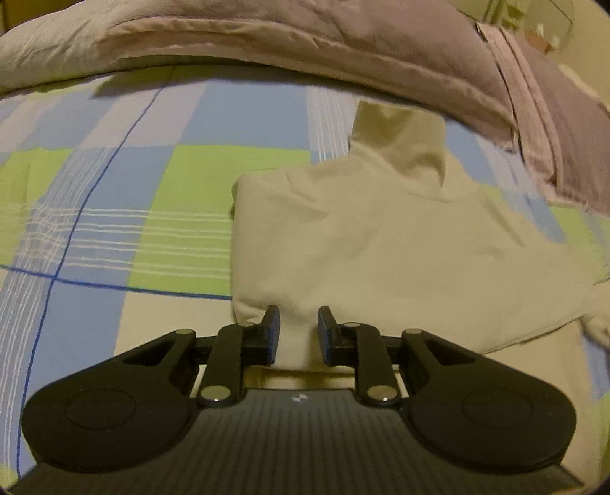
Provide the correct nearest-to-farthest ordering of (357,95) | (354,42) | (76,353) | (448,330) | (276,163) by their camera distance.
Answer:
(76,353) → (448,330) → (276,163) → (354,42) → (357,95)

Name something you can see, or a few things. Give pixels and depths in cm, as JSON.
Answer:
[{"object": "bed sheet", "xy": [198, 183], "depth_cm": 24.6}, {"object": "mauve quilt", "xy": [290, 42], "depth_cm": 32.0}]

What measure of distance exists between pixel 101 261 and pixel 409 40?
0.482 m

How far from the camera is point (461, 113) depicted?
39.6 centimetres

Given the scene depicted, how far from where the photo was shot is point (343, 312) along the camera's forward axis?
182mm

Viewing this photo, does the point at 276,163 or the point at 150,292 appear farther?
the point at 276,163

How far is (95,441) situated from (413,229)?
27.2 centimetres

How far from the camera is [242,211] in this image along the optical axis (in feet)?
0.708

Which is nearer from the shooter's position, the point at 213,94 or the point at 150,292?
the point at 150,292

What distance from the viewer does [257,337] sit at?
3.95 inches

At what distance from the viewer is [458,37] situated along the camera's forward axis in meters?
0.347

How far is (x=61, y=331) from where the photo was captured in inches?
5.72

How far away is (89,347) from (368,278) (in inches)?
8.35

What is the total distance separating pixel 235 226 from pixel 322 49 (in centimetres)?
29.9

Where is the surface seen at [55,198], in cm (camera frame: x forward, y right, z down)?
(20.8, -24.8, -4.6)

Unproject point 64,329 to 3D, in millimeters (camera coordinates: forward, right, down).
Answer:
(147, -169, 63)

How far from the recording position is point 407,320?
0.625 feet

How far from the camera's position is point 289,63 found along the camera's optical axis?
0.351m
